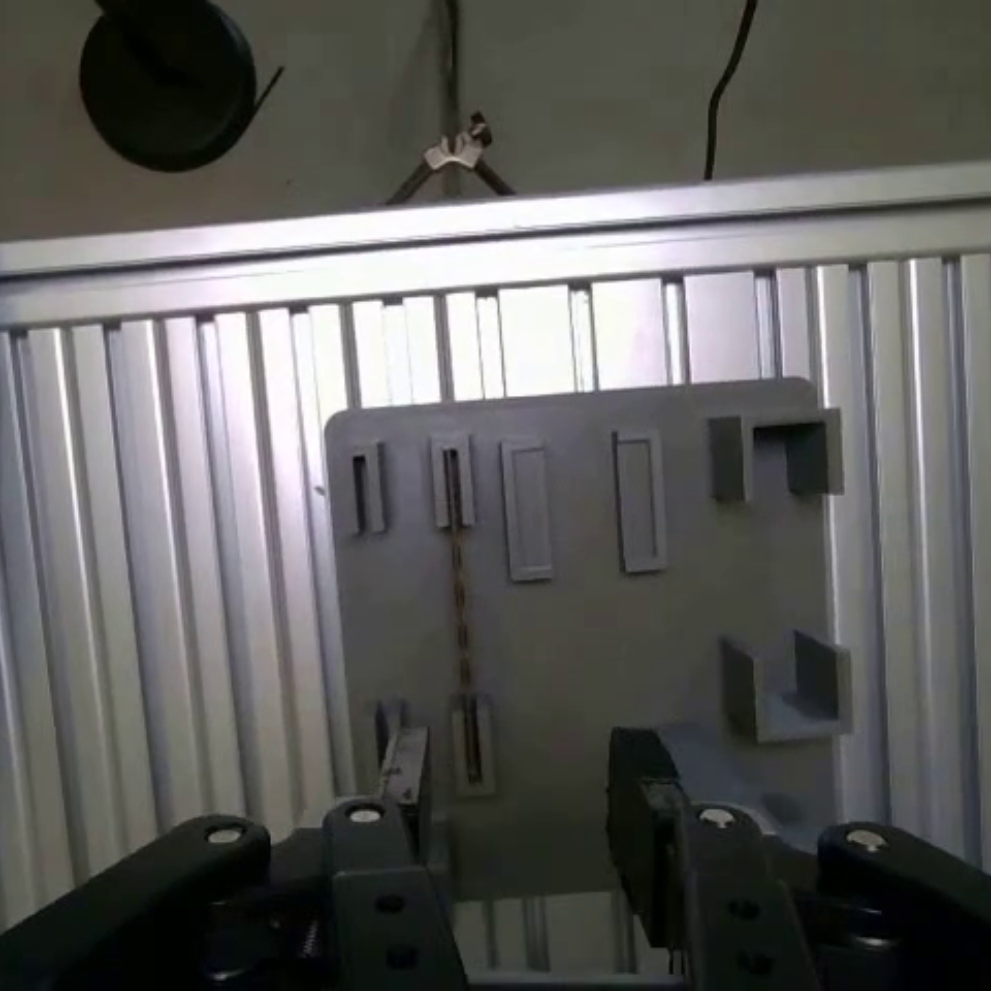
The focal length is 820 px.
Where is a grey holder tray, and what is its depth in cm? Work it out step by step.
Pixel: (643, 525)
Opposite edges: (346, 660), (826, 624)
Apparent span = √((826 − 346)² + (660 − 624)²) = 481 px
Actual span ≈ 20.4 cm
Distance = focal length × actual span / apparent span = 820 × 20.4 / 481 = 34.8 cm
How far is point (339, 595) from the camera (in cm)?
34.2
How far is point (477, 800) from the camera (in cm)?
35.0
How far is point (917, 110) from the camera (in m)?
1.107
